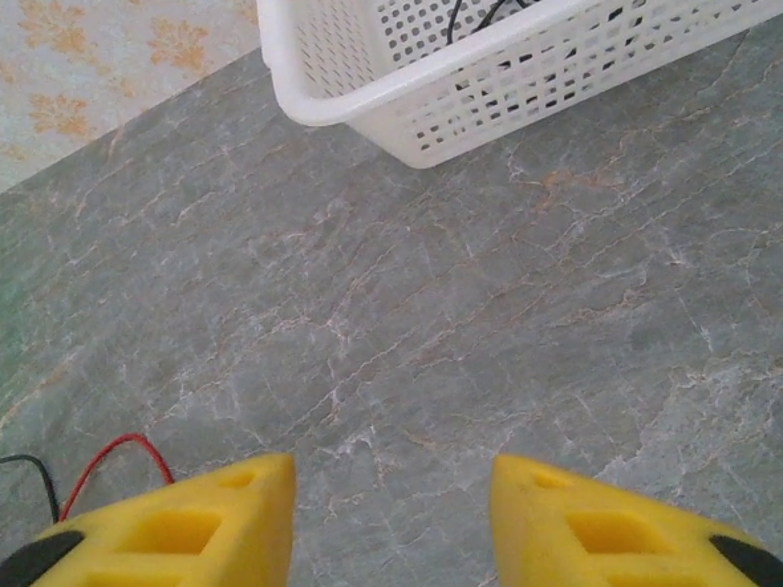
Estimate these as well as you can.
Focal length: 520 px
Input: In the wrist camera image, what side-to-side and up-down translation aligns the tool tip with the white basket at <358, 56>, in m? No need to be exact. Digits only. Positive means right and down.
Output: -0.02, -0.06
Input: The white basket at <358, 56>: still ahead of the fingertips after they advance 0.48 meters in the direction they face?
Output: Nope.
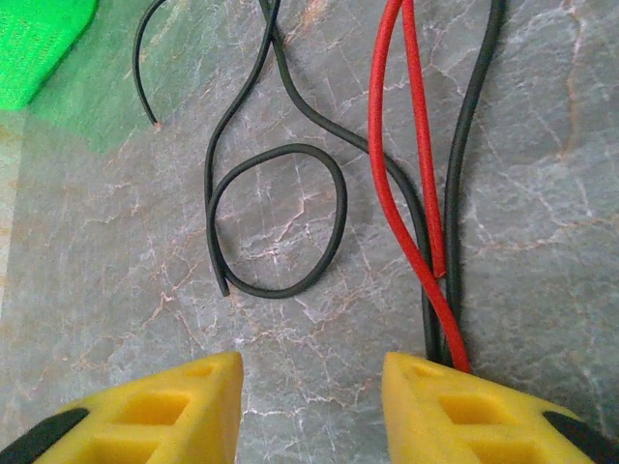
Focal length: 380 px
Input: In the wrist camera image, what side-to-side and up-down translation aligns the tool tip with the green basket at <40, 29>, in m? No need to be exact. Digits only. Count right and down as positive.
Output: -0.24, -0.09
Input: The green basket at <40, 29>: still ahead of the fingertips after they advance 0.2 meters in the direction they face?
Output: Yep.
